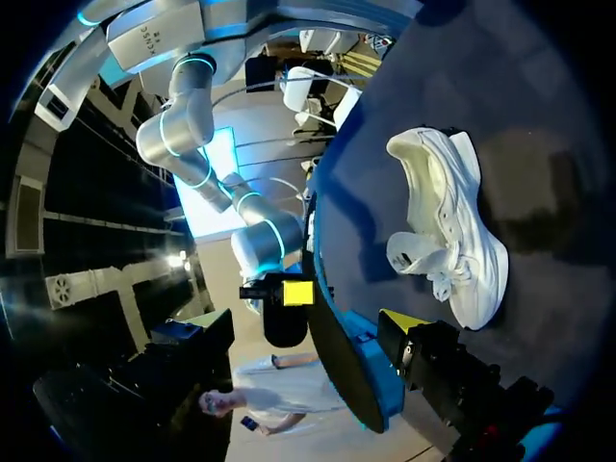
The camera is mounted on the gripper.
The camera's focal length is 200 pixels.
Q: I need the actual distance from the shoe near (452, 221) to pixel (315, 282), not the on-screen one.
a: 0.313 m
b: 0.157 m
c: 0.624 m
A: b
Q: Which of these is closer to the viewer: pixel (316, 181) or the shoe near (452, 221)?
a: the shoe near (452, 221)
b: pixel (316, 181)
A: a
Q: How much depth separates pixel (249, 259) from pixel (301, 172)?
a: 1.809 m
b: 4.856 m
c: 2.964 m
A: a
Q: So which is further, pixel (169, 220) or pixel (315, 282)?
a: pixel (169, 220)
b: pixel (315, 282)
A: a
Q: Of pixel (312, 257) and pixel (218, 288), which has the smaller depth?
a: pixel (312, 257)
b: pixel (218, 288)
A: a
